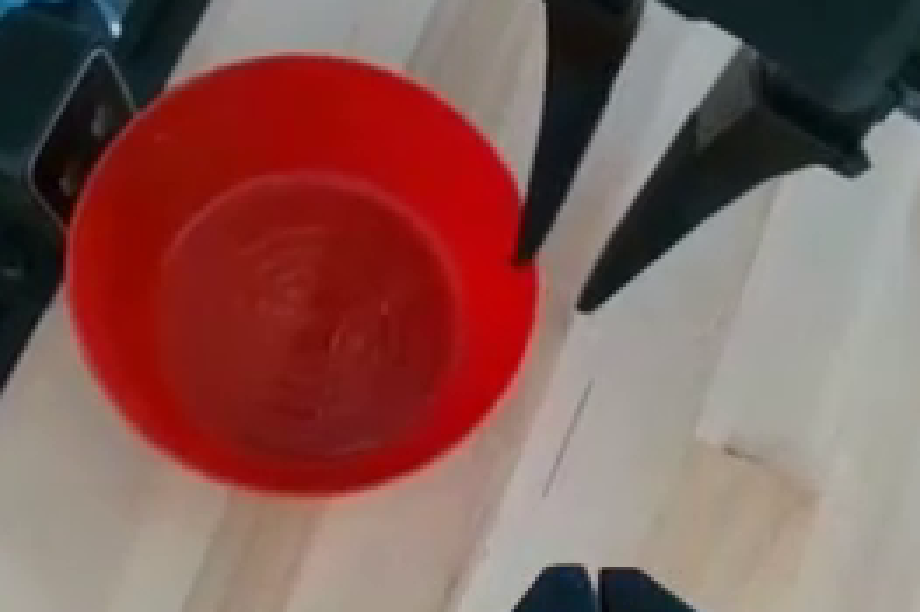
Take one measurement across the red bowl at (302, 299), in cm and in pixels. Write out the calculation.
Real span ≈ 11.6 cm
Opposite edges: (71, 274), (533, 274)
Apparent span = 533 - 71 = 462 px
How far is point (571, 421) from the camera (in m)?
0.34
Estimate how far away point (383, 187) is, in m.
0.34
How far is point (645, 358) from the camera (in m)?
0.35
